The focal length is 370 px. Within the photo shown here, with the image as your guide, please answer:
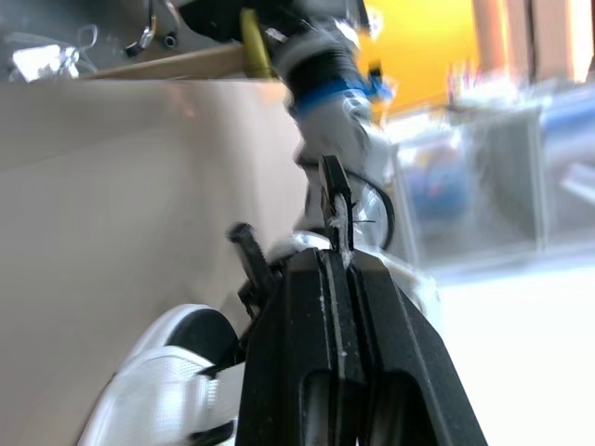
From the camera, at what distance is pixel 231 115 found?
1.230 ft

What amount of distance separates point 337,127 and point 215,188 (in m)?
0.114

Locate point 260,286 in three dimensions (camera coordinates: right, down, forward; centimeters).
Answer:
(-2.1, 3.5, 21.4)

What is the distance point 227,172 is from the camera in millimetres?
333

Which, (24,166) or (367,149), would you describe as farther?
(367,149)

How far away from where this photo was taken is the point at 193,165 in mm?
278

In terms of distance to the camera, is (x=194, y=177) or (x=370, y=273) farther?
(x=194, y=177)

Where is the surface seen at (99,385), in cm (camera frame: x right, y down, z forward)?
(-8.5, 6.8, 15.5)

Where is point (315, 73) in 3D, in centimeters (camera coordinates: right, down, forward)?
(1.4, -11.2, 26.4)

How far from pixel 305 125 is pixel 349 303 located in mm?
223

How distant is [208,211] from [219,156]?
67 millimetres

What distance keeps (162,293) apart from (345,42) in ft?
0.710

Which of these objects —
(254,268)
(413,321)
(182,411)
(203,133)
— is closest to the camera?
(413,321)

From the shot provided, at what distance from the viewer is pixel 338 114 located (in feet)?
0.832

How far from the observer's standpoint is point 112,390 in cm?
15.3

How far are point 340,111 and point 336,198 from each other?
17.1cm

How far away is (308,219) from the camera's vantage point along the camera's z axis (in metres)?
0.284

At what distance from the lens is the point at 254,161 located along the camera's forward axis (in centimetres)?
40.6

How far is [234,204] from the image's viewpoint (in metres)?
0.330

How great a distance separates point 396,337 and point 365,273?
0.65 inches

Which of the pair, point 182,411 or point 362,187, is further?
point 362,187

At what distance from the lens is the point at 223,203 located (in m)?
0.310

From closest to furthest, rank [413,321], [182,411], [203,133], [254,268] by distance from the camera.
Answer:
[413,321], [182,411], [254,268], [203,133]
